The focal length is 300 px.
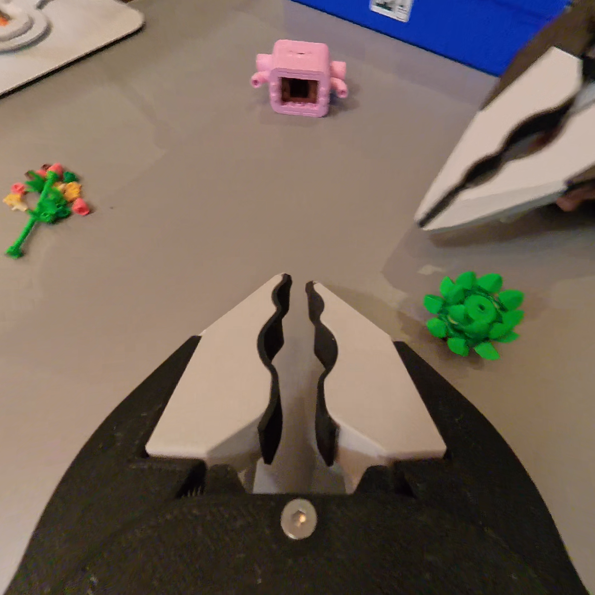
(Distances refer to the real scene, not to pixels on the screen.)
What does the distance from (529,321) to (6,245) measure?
0.332 meters

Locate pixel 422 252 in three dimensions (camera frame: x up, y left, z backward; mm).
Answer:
(30, -87, -208)

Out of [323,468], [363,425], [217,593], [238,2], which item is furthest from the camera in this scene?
[238,2]

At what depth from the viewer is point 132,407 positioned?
0.073 metres

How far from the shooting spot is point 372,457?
0.064 m

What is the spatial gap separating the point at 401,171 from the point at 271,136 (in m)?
0.111

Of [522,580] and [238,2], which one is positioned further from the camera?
[238,2]

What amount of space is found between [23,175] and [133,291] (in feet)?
0.439

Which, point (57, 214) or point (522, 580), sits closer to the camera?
point (522, 580)

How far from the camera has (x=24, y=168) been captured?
9.05 inches

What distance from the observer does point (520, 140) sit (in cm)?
16.8

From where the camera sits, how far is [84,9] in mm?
331

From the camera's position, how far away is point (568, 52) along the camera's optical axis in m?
0.152

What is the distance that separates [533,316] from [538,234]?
0.071 meters

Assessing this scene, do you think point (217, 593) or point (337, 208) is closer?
point (217, 593)

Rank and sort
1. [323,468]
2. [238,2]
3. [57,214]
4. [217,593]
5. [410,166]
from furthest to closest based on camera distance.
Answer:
[238,2] → [410,166] → [57,214] → [323,468] → [217,593]

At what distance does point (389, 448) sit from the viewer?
6.3 centimetres

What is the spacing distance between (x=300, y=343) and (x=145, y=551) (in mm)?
132

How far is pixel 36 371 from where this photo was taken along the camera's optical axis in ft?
0.529

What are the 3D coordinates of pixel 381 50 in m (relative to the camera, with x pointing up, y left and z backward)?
(0.258, -0.089, -0.330)

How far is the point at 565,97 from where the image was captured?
0.149 m

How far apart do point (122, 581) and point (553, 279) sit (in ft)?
0.853

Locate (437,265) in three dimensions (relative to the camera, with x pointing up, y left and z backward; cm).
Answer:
(2.1, -9.5, -20.4)
